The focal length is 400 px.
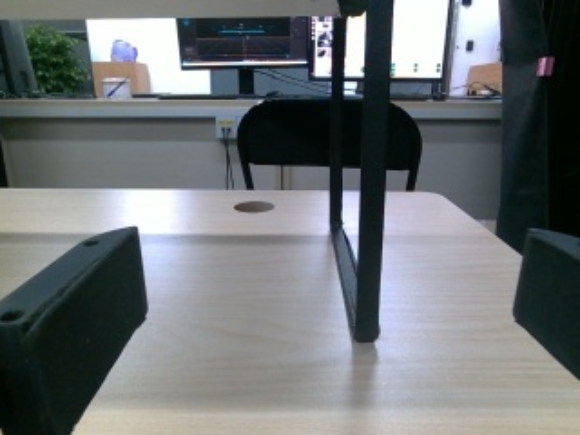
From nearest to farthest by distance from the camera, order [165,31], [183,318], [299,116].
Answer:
[183,318]
[299,116]
[165,31]

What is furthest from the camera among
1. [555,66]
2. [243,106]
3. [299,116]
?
[243,106]

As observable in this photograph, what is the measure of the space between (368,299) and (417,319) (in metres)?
0.056

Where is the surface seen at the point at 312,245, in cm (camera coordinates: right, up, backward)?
(2.1, -2.6, -36.5)

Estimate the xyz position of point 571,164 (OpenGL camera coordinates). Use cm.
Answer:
(84.6, 16.0, -116.5)

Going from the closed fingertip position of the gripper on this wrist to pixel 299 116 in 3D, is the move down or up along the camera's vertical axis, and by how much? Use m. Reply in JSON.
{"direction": "up", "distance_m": 0.231}

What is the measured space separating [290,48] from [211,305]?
1741 millimetres

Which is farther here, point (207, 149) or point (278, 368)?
point (207, 149)

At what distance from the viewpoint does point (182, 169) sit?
1.592 meters

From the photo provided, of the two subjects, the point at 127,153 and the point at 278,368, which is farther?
the point at 127,153

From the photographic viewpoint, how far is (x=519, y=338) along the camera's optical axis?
226mm

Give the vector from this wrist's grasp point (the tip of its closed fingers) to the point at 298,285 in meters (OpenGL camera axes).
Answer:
(-0.003, -0.044, -0.178)

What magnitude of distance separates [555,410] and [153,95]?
2243 millimetres

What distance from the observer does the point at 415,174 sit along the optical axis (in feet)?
3.124

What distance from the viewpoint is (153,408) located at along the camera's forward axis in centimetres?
17.8

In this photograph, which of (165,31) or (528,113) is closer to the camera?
(528,113)

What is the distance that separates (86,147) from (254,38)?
2.855 ft

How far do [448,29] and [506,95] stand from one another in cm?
55.9

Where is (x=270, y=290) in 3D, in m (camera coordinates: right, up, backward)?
(-0.014, -0.053, -0.283)

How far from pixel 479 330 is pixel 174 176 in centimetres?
150.3

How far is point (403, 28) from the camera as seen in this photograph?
166.6cm

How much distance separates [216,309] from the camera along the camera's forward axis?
260 millimetres

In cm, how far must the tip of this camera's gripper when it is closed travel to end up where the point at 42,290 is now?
7.0

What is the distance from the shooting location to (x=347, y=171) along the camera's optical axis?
1.501 meters

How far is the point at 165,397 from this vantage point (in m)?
0.184

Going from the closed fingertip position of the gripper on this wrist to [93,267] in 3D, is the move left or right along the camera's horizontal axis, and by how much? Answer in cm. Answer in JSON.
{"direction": "left", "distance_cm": 4.5}

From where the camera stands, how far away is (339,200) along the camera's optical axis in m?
0.401
